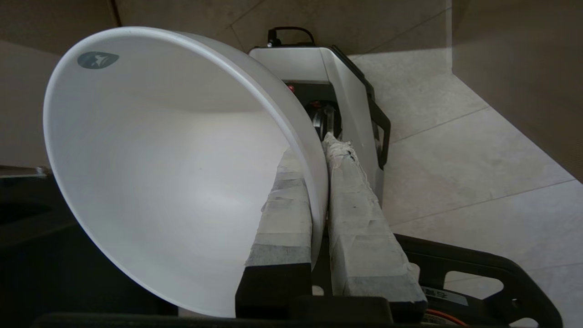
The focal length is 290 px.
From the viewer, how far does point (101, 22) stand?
117.7 centimetres

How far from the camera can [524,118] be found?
1.194 feet

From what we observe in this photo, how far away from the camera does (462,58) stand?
71.8 cm

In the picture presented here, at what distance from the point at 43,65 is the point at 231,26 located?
66.6cm

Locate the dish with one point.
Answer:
(173,150)

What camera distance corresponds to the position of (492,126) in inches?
37.90

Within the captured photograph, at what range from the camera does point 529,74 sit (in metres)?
0.341

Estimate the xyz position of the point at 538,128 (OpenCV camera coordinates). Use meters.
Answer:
(0.274, -0.041, 0.324)

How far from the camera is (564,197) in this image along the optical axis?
100.0 cm

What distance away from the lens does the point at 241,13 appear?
1.071 m

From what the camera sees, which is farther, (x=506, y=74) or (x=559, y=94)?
(x=506, y=74)

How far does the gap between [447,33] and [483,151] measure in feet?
1.371

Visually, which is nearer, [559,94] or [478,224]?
[559,94]

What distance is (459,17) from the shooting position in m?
0.753

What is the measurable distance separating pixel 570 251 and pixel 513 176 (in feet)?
1.273

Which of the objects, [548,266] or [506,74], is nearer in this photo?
[506,74]

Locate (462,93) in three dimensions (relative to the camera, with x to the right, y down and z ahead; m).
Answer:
(0.548, -0.233, 0.943)

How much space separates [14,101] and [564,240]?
77.54 inches
